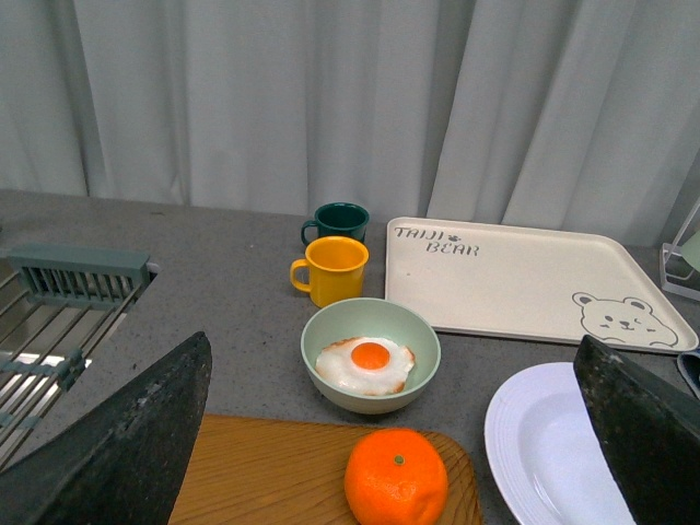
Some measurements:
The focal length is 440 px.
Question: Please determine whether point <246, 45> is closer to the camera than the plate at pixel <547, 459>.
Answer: no

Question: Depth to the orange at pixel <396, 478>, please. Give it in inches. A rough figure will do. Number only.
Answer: 12

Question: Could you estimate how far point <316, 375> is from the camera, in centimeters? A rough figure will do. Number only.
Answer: 38

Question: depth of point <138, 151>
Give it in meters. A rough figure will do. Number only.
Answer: 0.72

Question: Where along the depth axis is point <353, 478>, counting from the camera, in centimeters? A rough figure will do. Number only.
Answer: 31

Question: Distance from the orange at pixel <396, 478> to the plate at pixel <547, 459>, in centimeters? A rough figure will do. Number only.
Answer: 17

